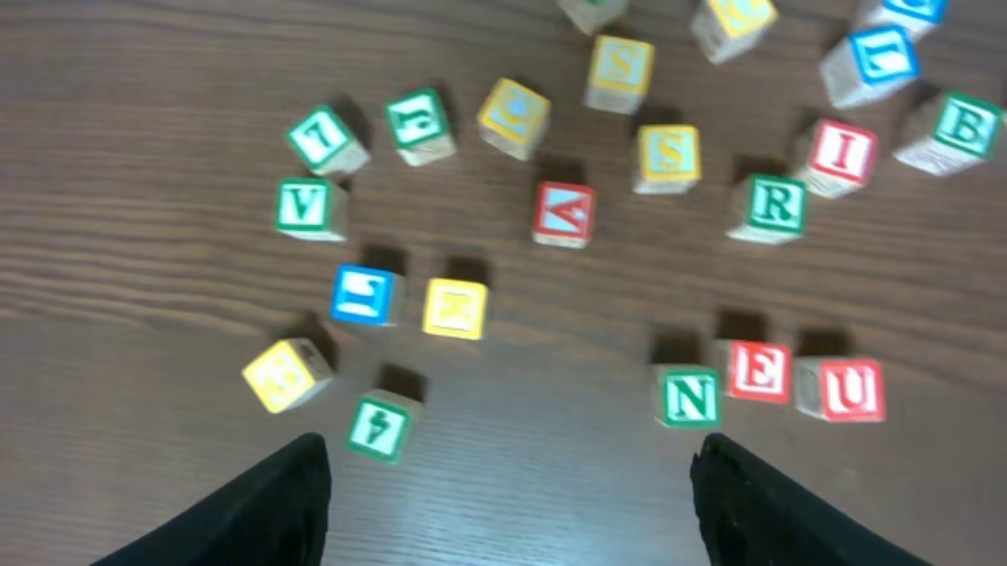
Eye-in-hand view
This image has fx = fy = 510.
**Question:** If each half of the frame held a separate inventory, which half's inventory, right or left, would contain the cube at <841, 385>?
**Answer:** Right

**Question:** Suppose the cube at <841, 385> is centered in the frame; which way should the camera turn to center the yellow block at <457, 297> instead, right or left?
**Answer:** Left

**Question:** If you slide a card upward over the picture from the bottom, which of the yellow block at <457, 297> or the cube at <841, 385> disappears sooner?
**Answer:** The cube

